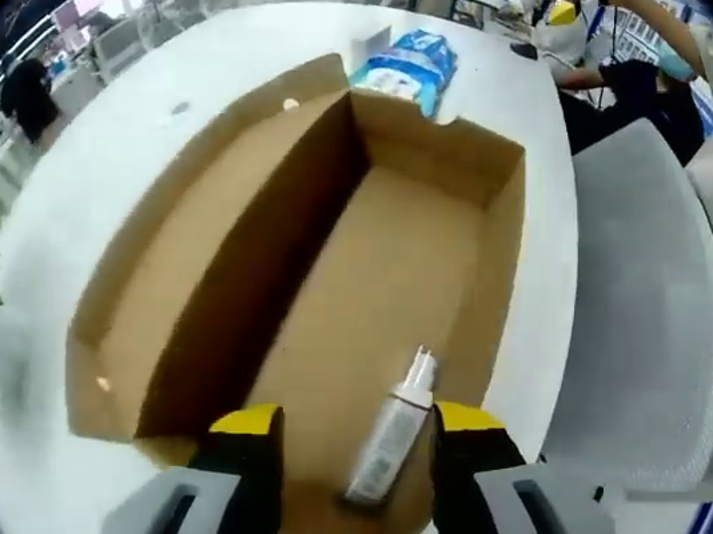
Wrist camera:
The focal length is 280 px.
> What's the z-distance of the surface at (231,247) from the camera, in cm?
15.1 cm
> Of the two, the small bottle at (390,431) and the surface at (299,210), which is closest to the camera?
the small bottle at (390,431)
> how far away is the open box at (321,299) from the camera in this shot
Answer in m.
0.219 m
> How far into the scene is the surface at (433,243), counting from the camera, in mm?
241 mm
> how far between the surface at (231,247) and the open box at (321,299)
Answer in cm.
8.9 cm
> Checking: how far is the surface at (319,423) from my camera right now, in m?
0.180 m
